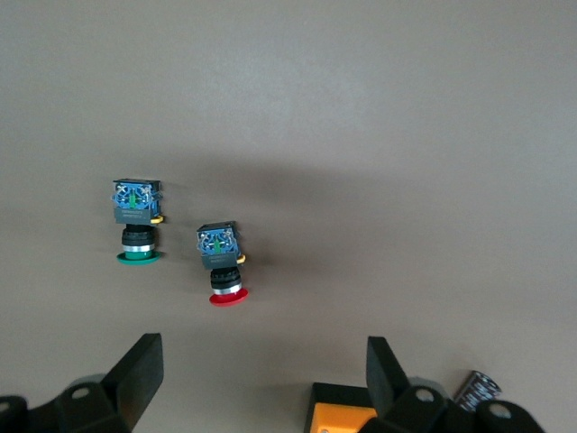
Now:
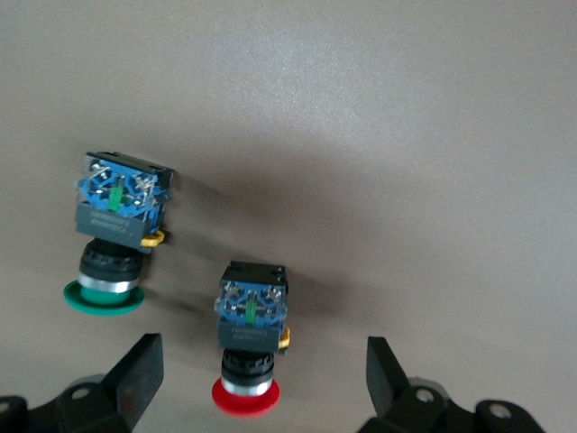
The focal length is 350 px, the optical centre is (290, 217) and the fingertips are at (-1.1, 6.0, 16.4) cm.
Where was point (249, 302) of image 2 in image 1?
[215, 240]
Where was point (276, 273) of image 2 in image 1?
[228, 224]
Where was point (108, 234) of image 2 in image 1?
[133, 221]
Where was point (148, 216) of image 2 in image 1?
[151, 206]
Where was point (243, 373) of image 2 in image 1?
[221, 281]
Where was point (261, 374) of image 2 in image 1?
[233, 280]
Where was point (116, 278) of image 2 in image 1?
[142, 243]
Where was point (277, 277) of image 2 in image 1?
[228, 225]
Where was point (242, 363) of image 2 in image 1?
[219, 276]
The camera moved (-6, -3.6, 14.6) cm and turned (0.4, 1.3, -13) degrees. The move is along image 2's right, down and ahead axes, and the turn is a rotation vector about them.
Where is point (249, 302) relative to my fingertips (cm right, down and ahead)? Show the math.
Match in image 1: (215, 240)
Lens distortion: small
With the camera's turn undone = (215, 240) rotated by (-0.4, -1.3, 13) degrees = (203, 224)
Disparity in y = 224 − 302 = -78 px
Pixels from centre = 224 − 217 = 7 px
Depth = (focal length × move down − pixels from centre × move ahead) ÷ disparity = (350 × (-3.6) − 7 × 14.6) ÷ (-78) = (-1260 − 102.2) ÷ (-78) = -1362.2 ÷ (-78) = 17.5 cm
Right of the camera = (x − centre x) × depth ÷ focal length = (249 − 290) × 17.5 ÷ 350 = -2.0 cm
Down from the camera = (y − centre y) × depth ÷ focal length = (302 − 217) × 17.5 ÷ 350 = 4.2 cm
From the fingertips = (right, down, depth) − fingertips = (-2.0, 4.2, 17.5) − (-1.1, 6.0, 16.4) = (-0.9, -1.8, 1.1) cm
Between the fingers? maybe
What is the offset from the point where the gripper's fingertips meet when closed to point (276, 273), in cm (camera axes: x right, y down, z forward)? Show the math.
Match in image 1: (228, 224)
Lens distortion: small
With the camera's turn undone = (228, 224) rotated by (-0.4, -1.3, 13) degrees = (220, 211)
Disparity in y = 211 − 273 = -62 px
Pixels from centre = 211 − 217 = -6 px
Depth = (focal length × move down − pixels from centre × move ahead) ÷ disparity = (350 × (-3.6) − (-6) × 14.6) ÷ (-62) = (-1260 − (-87.6)) ÷ (-62) = -1172.4 ÷ (-62) = 18.9 cm
Right of the camera = (x − centre x) × depth ÷ focal length = (276 − 290) × 18.9 ÷ 350 = -0.8 cm
Down from the camera = (y − centre y) × depth ÷ focal length = (273 − 217) × 18.9 ÷ 350 = 3.0 cm
From the fingertips = (right, down, depth) − fingertips = (-0.8, 3.0, 18.9) − (-1.1, 6.0, 16.4) = (0.3, -3.0, 2.5) cm
Between the fingers? no
